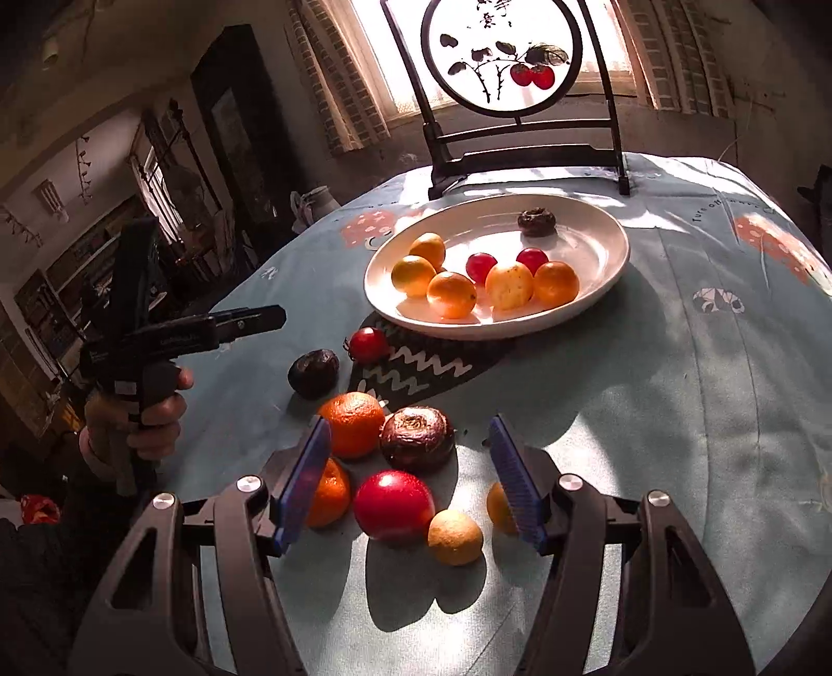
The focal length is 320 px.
Suppose the small yellow fruit at (455, 537) is pushed on its left side, camera view. Does it slide toward the dark purple fruit at (313, 372)?
(A) no (B) yes
-> (A) no
Treating the image as a 2D array with row 0 at the bottom, is the small yellow fruit at (455, 537) in a lower-numbered row than the small red fruit at (368, 345)?
(A) yes (B) no
-> (A) yes
If the dark purple fruit at (313, 372) and the small yellow fruit at (455, 537) were packed in a box in reverse order from how the photo shows them, which side would the small yellow fruit at (455, 537) be on, left or right?
(A) right (B) left
-> (B) left
